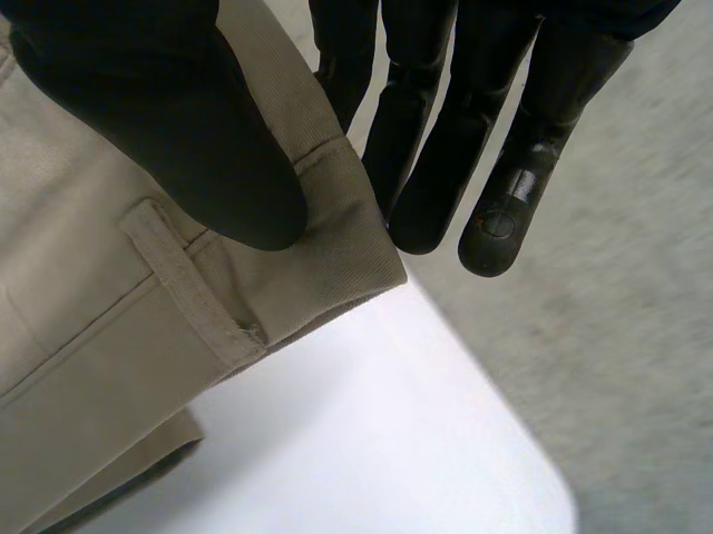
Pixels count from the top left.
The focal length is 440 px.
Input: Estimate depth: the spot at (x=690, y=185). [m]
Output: about 0.532 metres
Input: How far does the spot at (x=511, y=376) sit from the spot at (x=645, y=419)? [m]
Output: about 0.181 metres
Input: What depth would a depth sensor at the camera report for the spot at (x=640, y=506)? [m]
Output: about 0.622 metres
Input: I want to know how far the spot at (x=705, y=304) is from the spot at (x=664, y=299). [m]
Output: about 0.043 metres
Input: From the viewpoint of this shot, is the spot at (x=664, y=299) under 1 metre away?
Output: yes
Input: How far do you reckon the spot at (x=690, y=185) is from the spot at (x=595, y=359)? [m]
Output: about 0.257 metres
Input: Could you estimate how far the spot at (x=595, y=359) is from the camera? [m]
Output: about 0.617 metres
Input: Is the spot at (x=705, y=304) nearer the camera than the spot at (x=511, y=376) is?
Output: yes
